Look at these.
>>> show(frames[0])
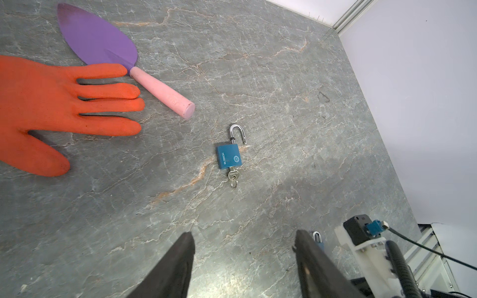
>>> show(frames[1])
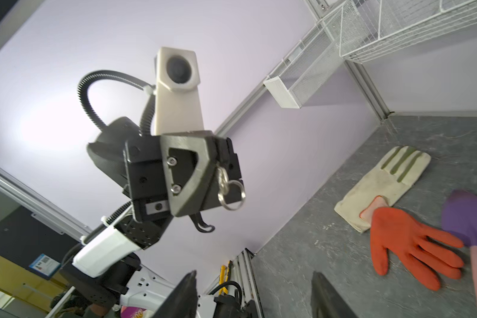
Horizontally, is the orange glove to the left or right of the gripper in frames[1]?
Right
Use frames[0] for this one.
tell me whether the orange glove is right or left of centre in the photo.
Left
